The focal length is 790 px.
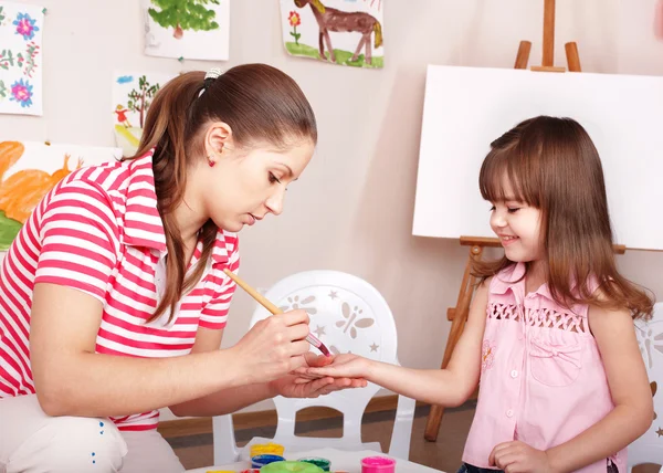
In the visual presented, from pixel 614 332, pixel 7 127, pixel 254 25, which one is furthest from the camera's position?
pixel 254 25

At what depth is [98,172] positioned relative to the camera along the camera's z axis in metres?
1.20

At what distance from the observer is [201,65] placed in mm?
2475

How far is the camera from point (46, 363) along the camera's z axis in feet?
3.48

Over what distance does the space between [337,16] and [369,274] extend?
91 cm

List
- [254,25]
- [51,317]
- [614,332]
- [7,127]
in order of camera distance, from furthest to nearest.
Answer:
[254,25]
[7,127]
[614,332]
[51,317]

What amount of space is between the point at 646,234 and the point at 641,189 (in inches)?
5.3

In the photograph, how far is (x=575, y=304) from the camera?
4.66 ft

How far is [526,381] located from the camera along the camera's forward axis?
146cm

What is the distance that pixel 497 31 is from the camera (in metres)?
3.05

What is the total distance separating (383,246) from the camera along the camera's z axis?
114 inches

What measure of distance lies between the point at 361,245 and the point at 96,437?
1.83 m

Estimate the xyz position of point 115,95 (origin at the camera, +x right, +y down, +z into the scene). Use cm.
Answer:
(-63, -41, 232)

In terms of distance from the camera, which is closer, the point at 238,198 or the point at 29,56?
the point at 238,198

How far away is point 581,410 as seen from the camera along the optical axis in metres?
1.41

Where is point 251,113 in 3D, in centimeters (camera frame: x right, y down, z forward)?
(-12, -18, 118)

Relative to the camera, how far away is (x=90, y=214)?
3.70 ft

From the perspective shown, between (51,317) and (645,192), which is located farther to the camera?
(645,192)

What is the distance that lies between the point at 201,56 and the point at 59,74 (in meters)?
0.43

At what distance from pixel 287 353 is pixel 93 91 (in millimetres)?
1461

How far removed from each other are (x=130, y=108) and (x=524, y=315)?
4.53 feet

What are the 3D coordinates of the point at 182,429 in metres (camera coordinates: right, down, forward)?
(-0.48, 0.62, 2.56)

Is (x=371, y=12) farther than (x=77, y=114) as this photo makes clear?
Yes
